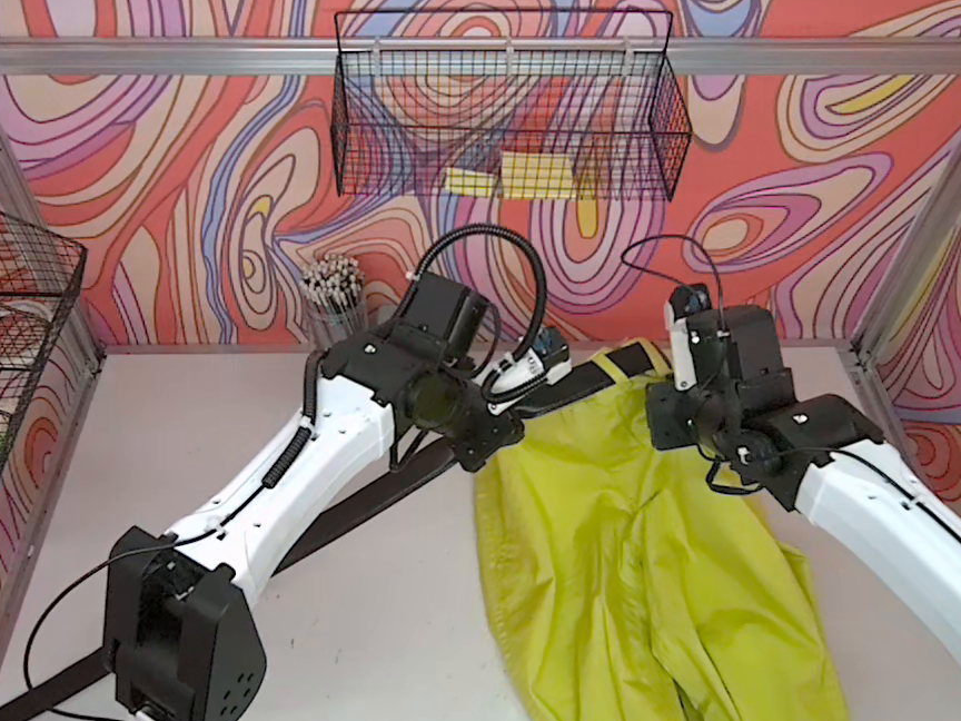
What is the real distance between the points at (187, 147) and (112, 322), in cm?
32.7
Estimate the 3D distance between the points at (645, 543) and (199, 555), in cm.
53.0
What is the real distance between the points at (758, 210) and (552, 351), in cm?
53.4
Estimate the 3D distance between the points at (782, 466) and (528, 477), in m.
0.41
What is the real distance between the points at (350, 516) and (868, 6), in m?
0.81
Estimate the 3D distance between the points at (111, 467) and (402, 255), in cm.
50.6
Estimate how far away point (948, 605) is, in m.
0.49
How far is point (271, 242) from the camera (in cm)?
113.4
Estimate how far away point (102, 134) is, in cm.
100.5
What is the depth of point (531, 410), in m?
0.82
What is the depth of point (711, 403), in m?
0.68
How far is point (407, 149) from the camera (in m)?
1.03
